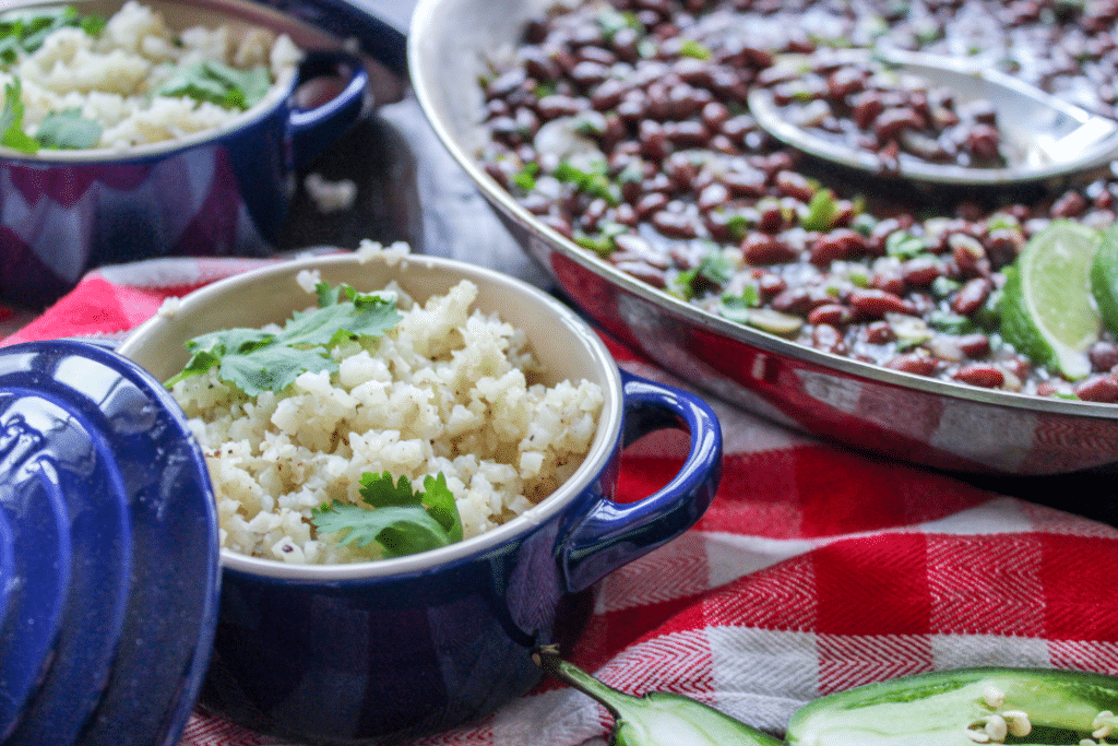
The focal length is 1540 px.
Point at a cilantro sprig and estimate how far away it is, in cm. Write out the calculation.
Pixel: (290, 343)
Edges: (166, 383), (393, 306)
Span in pixels = √((393 - 166)² + (383 - 306)²) = 240 px
Physical span ≈ 5.0 cm
Distance = focal length × physical span / span in pixels = 1540 × 5.0 / 240 = 32.1 cm
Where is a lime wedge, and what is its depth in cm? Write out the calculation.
Pixel: (1054, 298)
Edges: (1050, 364), (1059, 221)
Span in pixels = √((1059 - 1050)² + (364 - 221)²) = 143 px
Physical span ≈ 3.6 cm
Distance = focal length × physical span / span in pixels = 1540 × 3.6 / 143 = 38.8 cm
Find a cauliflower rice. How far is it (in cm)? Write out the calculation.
Pixel: (390, 427)
Edges: (210, 468), (598, 387)
Span in pixels = √((598 - 210)² + (468 - 387)²) = 396 px
Physical span ≈ 7.9 cm
Distance = focal length × physical span / span in pixels = 1540 × 7.9 / 396 = 30.7 cm
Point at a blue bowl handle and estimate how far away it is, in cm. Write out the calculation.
Pixel: (661, 507)
Edges: (575, 592), (699, 400)
Span in pixels = √((699 - 575)² + (592 - 400)²) = 229 px
Physical span ≈ 4.5 cm
Distance = focal length × physical span / span in pixels = 1540 × 4.5 / 229 = 30.3 cm
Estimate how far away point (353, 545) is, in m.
0.29
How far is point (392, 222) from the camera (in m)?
0.46
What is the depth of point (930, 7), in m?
0.55
